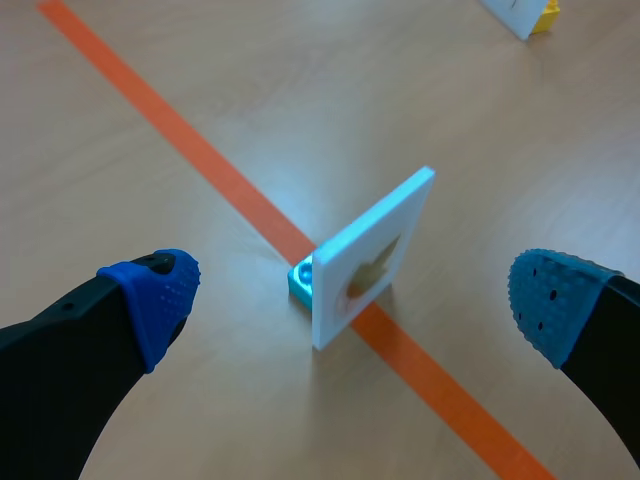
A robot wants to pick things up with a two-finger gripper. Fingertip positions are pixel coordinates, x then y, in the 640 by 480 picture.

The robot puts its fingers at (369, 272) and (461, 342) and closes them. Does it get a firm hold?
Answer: No

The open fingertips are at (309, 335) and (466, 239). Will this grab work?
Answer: No

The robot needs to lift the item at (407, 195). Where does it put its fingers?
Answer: [[337, 226], [405, 268]]

